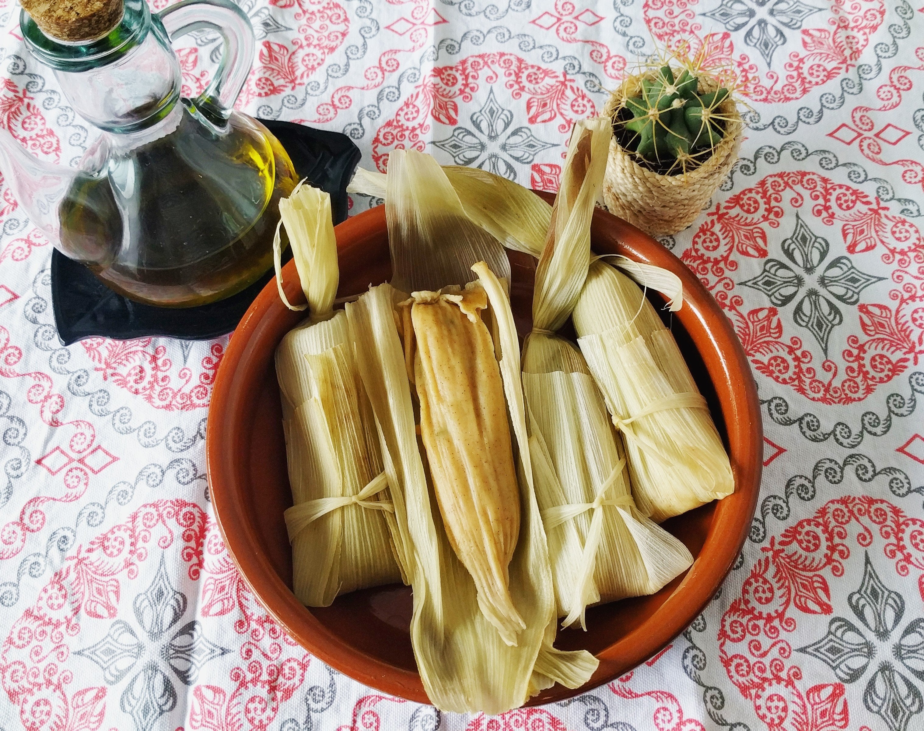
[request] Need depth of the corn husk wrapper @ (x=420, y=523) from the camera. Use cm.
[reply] 40.8 centimetres
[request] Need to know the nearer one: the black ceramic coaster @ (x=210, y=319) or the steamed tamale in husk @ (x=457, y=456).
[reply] the steamed tamale in husk
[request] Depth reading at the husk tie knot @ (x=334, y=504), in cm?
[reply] 40.6 centimetres
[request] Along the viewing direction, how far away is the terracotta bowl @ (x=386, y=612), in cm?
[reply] 41.9 centimetres
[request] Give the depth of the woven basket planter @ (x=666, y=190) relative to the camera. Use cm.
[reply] 45.0 centimetres
